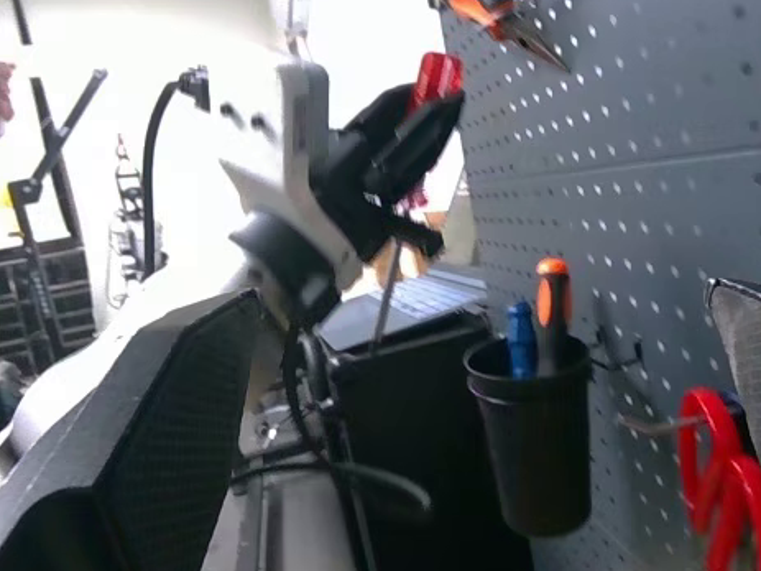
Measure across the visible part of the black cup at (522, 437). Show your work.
True size: about 6.2 cm
Edge pixels: (487, 439), (587, 434)
Apparent size = sqrt((587 - 487)^2 + (439 - 434)^2) = 100 px
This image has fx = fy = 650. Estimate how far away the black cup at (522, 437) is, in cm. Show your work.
Distance = focal length * true size / apparent size = 650 * 6.2 / 100 = 40.3 cm
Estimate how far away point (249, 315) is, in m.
0.101
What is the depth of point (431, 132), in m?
0.308
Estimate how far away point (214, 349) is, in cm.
8.6
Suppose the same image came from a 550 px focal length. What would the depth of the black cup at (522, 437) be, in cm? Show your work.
Distance = focal length * true size / apparent size = 550 * 6.2 / 100 = 34.1 cm
